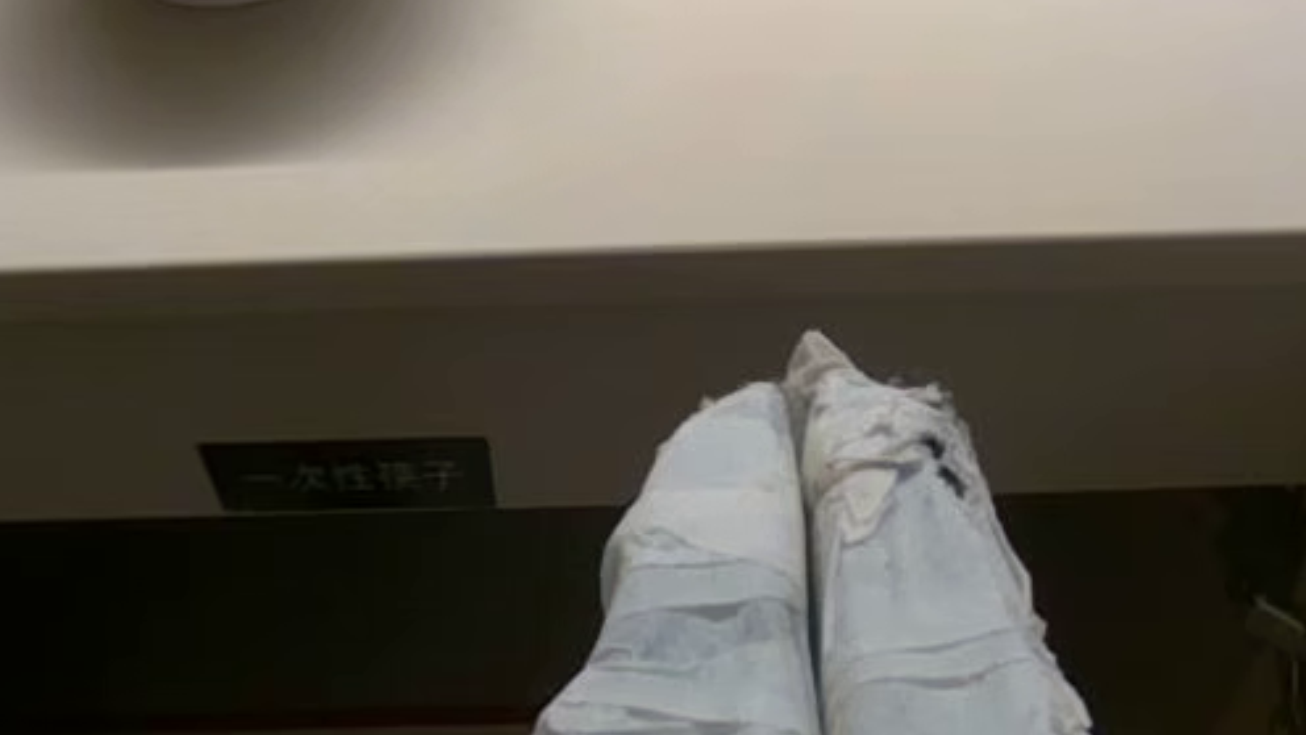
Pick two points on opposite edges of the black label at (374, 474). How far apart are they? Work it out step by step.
Physical span ≈ 6.7 cm
Edge pixels: (209, 478), (494, 472)
Apparent span = sqrt((494 - 209)^2 + (478 - 472)^2) = 285 px
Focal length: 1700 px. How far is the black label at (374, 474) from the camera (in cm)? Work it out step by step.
Distance = focal length * physical span / apparent span = 1700 * 6.7 / 285 = 40.0 cm
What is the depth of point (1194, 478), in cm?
40.5
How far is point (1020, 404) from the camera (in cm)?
37.7
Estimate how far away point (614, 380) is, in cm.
36.6
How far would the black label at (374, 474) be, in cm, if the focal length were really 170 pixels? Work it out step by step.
Distance = focal length * physical span / apparent span = 170 * 6.7 / 285 = 4.0 cm
